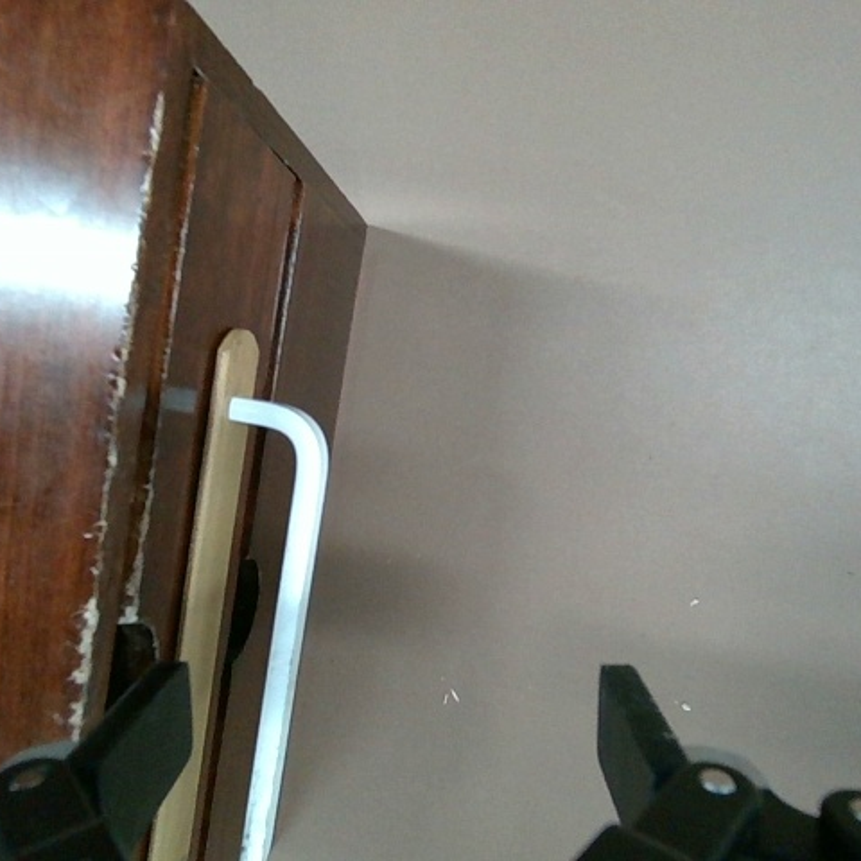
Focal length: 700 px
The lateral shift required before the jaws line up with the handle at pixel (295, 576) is three centimetres to the left.
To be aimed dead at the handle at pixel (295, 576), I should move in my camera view up.
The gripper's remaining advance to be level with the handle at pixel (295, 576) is five centimetres.
